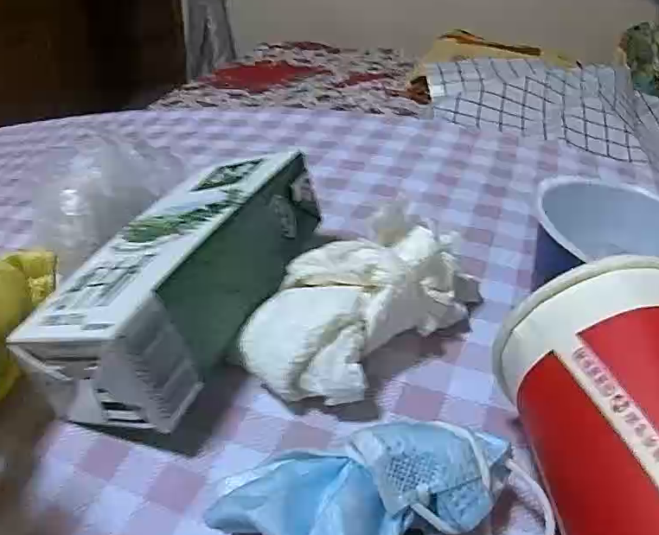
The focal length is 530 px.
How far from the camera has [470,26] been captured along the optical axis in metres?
1.929

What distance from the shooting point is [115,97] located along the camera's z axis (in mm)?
2852

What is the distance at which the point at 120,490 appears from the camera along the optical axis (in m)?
0.138

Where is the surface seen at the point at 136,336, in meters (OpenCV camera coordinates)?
(-0.050, 0.016, 0.132)

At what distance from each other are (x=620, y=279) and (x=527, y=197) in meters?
0.192

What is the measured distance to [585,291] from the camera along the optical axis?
11.2 cm

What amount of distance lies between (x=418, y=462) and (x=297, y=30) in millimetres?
2308

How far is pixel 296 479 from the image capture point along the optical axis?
108mm

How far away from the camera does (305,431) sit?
15.4 centimetres

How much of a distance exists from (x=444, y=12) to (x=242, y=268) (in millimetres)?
2105

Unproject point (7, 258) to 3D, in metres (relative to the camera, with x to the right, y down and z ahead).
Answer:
(-0.115, -0.010, 0.167)

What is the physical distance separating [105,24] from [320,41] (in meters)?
1.392

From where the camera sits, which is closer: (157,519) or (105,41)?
(157,519)

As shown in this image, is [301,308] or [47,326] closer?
[47,326]

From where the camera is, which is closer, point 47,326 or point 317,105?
point 47,326

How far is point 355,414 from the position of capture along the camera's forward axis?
0.160 m

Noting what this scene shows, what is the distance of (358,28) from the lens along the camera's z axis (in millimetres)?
2064
